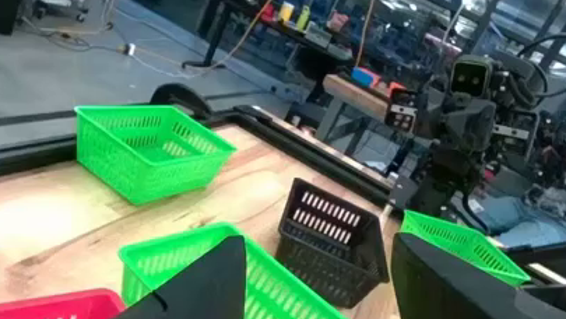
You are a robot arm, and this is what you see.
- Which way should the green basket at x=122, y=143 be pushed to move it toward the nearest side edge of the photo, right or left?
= left
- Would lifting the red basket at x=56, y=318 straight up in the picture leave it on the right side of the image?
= no
